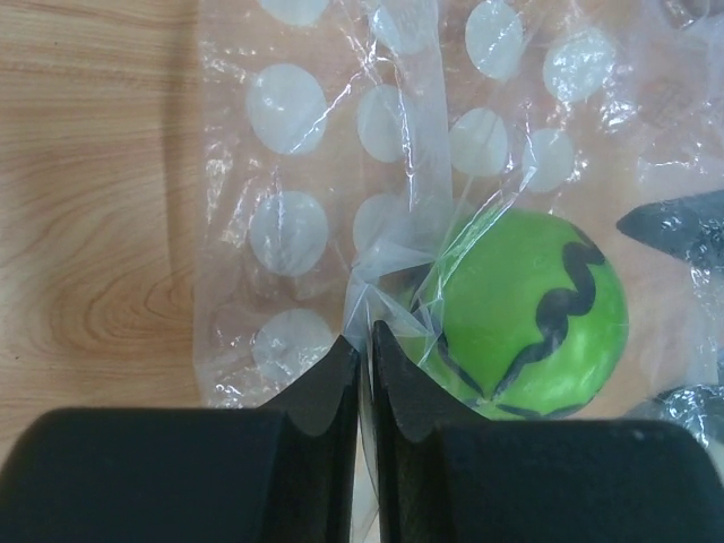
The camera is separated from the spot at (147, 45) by 12 cm.
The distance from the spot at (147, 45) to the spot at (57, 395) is 10 cm.
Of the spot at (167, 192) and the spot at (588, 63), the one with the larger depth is the spot at (588, 63).
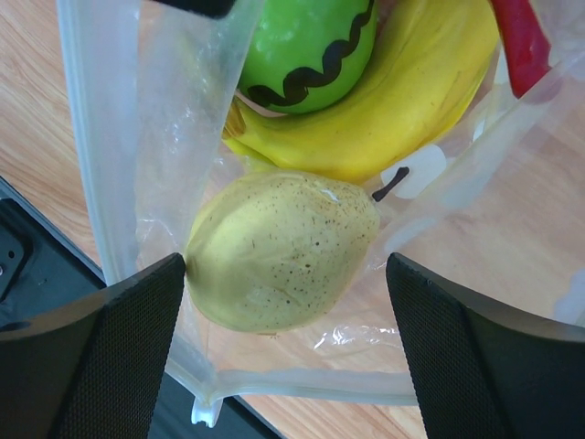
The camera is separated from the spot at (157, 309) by 12 cm.
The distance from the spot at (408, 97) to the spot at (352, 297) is 14 cm.
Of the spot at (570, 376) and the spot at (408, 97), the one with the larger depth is the spot at (408, 97).
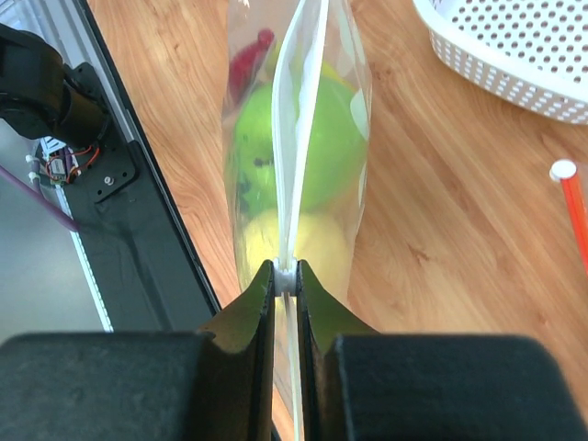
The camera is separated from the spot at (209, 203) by 41 cm.
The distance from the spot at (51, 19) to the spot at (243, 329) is 66 cm.
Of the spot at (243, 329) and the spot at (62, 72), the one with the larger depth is the spot at (62, 72).
